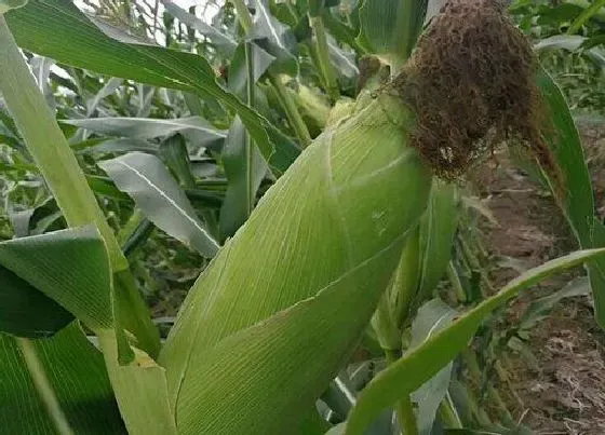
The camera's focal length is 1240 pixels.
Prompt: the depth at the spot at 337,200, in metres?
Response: The spot at 337,200 sits about 0.639 m away.

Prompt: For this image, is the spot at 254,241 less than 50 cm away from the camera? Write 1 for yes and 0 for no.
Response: 0

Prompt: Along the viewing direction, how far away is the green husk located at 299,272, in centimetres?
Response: Approximately 63.8 cm.

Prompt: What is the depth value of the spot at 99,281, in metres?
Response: The camera is 0.615 m from the spot at 99,281.

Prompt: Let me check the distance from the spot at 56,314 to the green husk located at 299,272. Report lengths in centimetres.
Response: ~12.6 cm

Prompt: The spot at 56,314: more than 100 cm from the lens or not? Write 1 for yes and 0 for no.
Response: 0

